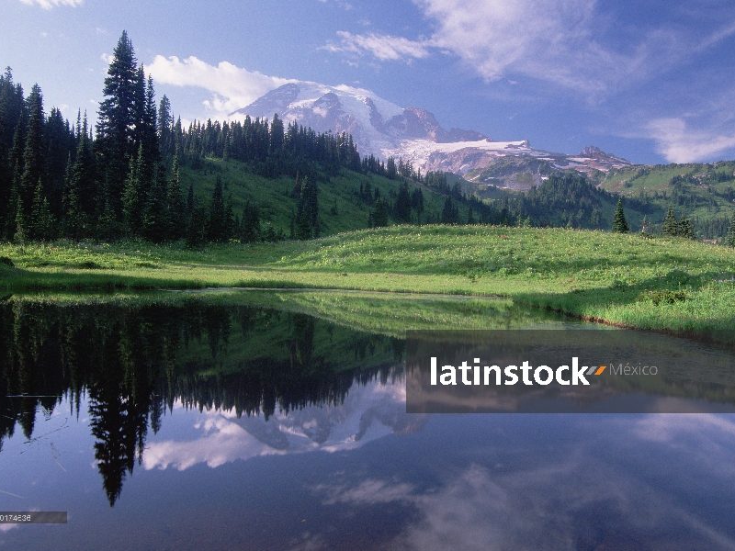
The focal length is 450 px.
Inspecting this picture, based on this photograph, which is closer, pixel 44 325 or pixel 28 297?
pixel 44 325

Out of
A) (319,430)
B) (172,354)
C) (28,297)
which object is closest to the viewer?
(319,430)

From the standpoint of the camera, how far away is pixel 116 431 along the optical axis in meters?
7.18

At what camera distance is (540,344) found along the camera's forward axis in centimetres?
1412

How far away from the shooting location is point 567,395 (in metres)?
9.84

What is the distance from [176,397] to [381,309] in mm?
13965

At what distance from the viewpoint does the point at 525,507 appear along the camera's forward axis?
536cm

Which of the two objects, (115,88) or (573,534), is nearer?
(573,534)

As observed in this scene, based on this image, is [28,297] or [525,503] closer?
[525,503]

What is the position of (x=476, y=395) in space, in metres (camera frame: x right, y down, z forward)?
(2.40, 2.64, 9.88)

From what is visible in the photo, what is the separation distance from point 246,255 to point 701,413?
58.8 metres

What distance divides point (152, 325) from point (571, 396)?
43.5 feet

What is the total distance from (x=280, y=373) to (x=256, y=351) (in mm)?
2363

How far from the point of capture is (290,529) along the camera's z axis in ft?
15.7

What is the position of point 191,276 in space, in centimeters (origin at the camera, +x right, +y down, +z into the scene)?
(-1362, 12, 3483)

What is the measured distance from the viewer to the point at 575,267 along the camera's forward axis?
130 feet

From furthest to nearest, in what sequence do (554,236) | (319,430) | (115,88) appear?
(115,88), (554,236), (319,430)

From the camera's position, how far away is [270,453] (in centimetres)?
668

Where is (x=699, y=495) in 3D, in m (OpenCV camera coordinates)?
(4.26, 2.82, 5.74)

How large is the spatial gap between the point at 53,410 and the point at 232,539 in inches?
212

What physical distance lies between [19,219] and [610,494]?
6478 cm

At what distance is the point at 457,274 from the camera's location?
42066 millimetres

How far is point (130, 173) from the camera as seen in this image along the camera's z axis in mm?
66497
